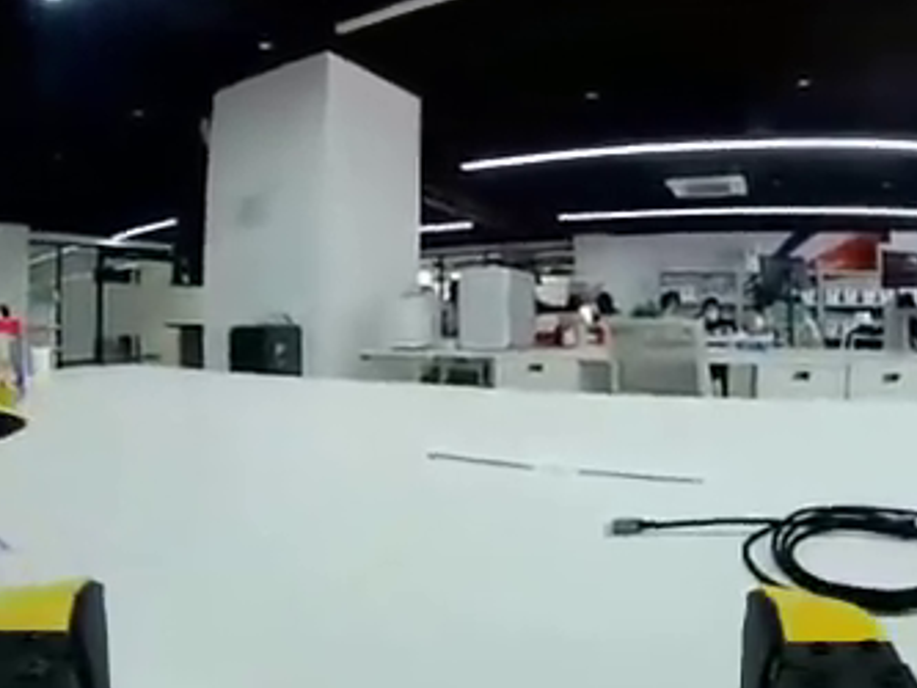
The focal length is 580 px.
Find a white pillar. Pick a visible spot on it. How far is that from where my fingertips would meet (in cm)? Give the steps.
Where the fingertips would meet: at (470, 582), depth ≈ 12.8 cm
White pillar: at (315, 147), depth ≈ 336.3 cm
Ahead = object depth − fingertip depth = 336.3 − 12.8 = 323.5 cm
Right of the fingertips ≈ -66.1 cm
Down from the fingertips ≈ -126.1 cm
Straight-line distance = √(ahead² + right² + down²) = √(323.5² + (-66.1)² + (-126.1)²) = 353.4 cm
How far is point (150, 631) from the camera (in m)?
0.24
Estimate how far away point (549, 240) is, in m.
5.49
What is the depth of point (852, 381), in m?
1.94
